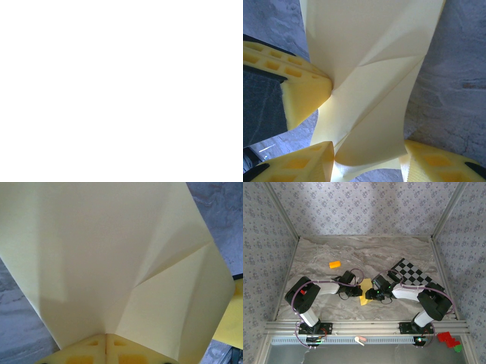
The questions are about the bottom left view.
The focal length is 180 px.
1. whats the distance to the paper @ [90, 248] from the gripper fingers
Roughly 5.0 cm.
